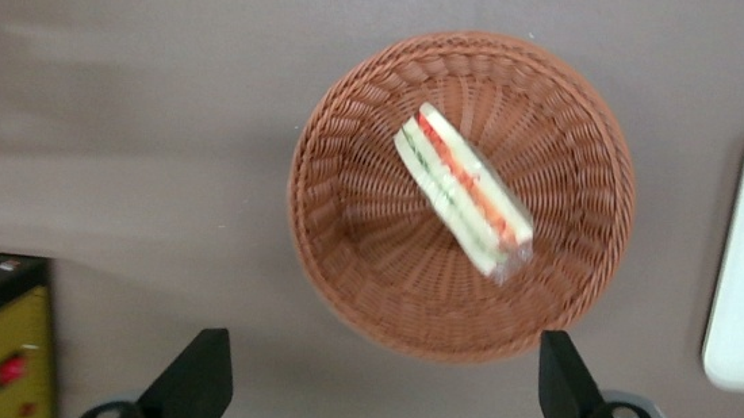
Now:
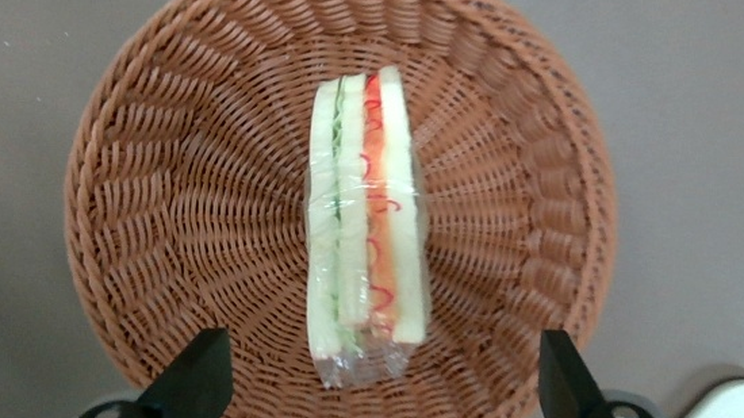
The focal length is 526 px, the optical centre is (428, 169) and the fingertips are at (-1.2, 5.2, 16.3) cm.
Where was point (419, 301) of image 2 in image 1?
[520, 217]
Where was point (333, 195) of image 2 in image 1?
[442, 193]
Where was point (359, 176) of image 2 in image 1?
[448, 174]
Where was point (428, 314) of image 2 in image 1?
[531, 220]
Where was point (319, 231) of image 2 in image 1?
[448, 215]
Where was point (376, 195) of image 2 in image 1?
[464, 178]
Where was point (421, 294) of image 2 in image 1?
[518, 212]
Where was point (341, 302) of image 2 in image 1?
[481, 241]
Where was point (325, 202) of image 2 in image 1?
[441, 199]
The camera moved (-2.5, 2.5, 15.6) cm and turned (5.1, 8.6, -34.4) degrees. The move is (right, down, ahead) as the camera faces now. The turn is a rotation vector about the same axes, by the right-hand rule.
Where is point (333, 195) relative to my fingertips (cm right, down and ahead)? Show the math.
Match in image 1: (442, 193)
Lens distortion: small
Without the rotation = (442, 193) rotated by (-5.1, -8.6, 34.4) degrees = (337, 218)
Shift in y = 218 − 195 = 23 px
Pixels from centre = 218 − 169 = 49 px
Depth = (focal length × move down − pixels from centre × move ahead) ÷ shift = (526 × 2.5 − 49 × 15.6) ÷ 23 = (1315 − 764.4) ÷ 23 = 550.6 ÷ 23 = 23.9 cm
Right of the camera = (x − centre x) × depth ÷ focal length = (333 − 428) × 23.9 ÷ 526 = -4.3 cm
Down from the camera = (y − centre y) × depth ÷ focal length = (195 − 169) × 23.9 ÷ 526 = 1.2 cm
Offset = (right, down, depth) − fingertips = (-4.3, 1.2, 23.9) − (-1.2, 5.2, 16.3) = (-3.1, -4.0, 7.6) cm
Would the fingertips close on that exact spot? no
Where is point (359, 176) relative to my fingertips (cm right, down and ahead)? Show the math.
Match in image 1: (448, 174)
Lens distortion: small
Without the rotation = (448, 174) rotated by (-5.1, -8.6, 34.4) degrees = (353, 206)
Shift in y = 206 − 176 = 30 px
Pixels from centre = 206 − 169 = 37 px
Depth = (focal length × move down − pixels from centre × move ahead) ÷ shift = (526 × 2.5 − 37 × 15.6) ÷ 30 = (1315 − 577.2) ÷ 30 = 737.8 ÷ 30 = 24.6 cm
Right of the camera = (x − centre x) × depth ÷ focal length = (359 − 428) × 24.6 ÷ 526 = -3.2 cm
Down from the camera = (y − centre y) × depth ÷ focal length = (176 − 169) × 24.6 ÷ 526 = 0.3 cm
Offset = (right, down, depth) − fingertips = (-3.2, 0.3, 24.6) − (-1.2, 5.2, 16.3) = (-2.0, -4.9, 8.3) cm
Would the fingertips close on that exact spot? no
